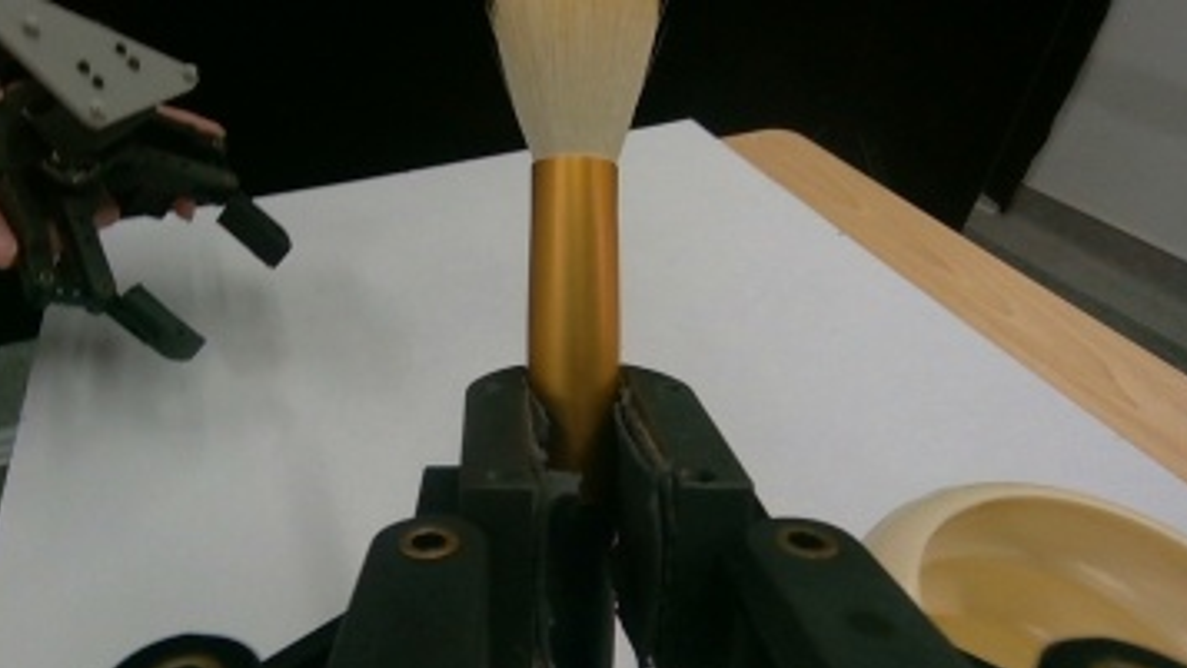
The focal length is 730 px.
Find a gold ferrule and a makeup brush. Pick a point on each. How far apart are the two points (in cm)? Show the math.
Gold ferrule: pixel (573, 294), depth ≈ 9.4 cm
Makeup brush: pixel (573, 41), depth ≈ 9.0 cm
Gap across the image ≈ 3.1 cm
Depth gap = 9.4 − 9.0 = 0.4 cm
Straight-line distance = √(gap across the image² + depth gap²) = √(3.1² + 0.4²) = 3.1 cm
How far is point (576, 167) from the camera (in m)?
0.094
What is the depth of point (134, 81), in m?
0.291
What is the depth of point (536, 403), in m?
0.097
